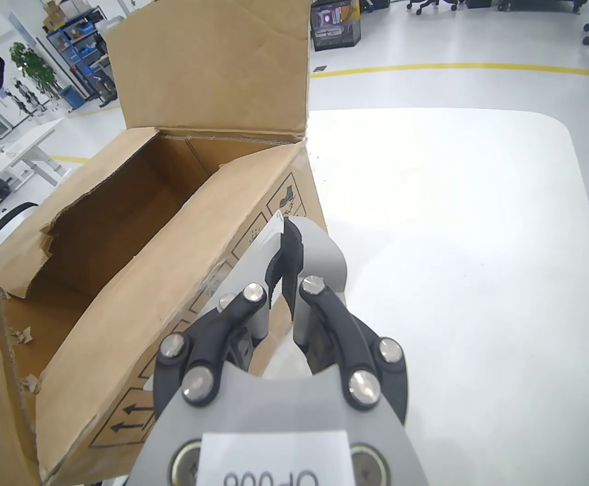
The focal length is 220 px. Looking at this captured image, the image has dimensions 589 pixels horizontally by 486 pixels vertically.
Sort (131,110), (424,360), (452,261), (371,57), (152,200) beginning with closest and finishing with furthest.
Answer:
1. (424,360)
2. (452,261)
3. (131,110)
4. (152,200)
5. (371,57)

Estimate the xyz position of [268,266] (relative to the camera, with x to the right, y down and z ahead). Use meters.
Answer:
(-0.008, 0.015, 0.101)

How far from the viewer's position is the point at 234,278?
0.095 metres

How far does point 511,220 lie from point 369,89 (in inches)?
71.06

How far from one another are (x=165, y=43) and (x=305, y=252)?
24.7 cm

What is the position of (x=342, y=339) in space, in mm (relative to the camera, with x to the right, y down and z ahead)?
(17, 33, 67)

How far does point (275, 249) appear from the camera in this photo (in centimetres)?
10.9

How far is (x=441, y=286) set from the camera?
0.734 ft

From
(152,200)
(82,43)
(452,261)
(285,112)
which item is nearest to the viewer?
(285,112)

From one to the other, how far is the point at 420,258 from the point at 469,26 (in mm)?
3006

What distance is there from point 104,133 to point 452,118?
403.2cm

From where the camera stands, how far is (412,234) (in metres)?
0.265

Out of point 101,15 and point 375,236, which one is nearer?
point 375,236

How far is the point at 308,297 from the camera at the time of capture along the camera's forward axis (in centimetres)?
7.9

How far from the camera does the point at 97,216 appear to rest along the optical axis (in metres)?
0.288

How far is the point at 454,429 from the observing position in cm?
16.0

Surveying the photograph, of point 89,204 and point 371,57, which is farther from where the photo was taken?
point 371,57

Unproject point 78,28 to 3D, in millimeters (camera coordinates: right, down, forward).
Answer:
(-4220, -4189, 3949)

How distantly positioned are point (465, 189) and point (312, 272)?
298 millimetres

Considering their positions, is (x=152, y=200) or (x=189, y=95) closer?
(x=189, y=95)

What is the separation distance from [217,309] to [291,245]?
0.138 ft

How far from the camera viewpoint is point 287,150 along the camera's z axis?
162 millimetres

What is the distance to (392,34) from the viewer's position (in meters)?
2.113
